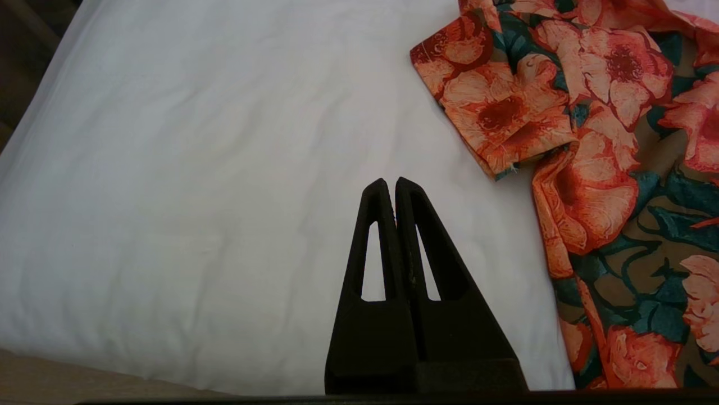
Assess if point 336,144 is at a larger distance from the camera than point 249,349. yes
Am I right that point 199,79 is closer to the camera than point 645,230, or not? no
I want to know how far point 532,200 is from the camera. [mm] 293 mm
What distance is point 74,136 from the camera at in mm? 322 mm
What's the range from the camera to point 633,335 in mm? 255 mm
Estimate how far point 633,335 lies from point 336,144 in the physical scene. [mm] 263 mm
